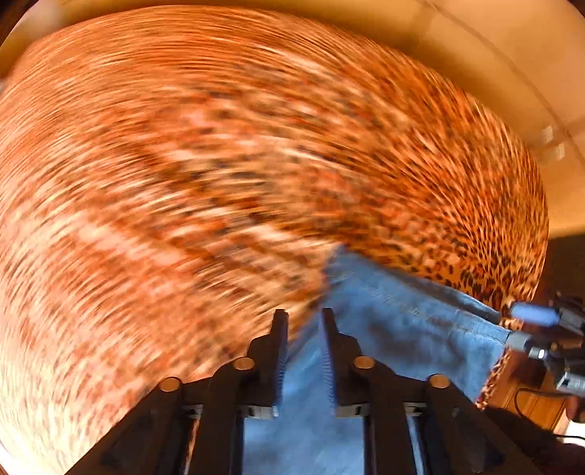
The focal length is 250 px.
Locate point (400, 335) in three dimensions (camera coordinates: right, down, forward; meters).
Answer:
(0.081, 0.073, 0.160)

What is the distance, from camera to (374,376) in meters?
0.067

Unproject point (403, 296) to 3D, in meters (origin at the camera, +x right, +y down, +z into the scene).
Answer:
(0.084, 0.044, 0.169)

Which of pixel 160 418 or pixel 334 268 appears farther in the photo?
pixel 334 268

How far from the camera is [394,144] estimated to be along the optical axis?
197 millimetres

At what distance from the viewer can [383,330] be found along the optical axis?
162mm

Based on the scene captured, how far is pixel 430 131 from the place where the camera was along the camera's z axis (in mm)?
204

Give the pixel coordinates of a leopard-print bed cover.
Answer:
(218, 160)

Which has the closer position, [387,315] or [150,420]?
[150,420]

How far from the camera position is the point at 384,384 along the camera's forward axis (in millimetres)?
63

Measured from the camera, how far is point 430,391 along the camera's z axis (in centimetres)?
5.7

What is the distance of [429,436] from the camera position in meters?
0.046

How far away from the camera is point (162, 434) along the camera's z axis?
1.70 inches

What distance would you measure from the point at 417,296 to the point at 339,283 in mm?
63

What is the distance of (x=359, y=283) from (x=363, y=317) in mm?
25

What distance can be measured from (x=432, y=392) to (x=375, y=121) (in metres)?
0.213
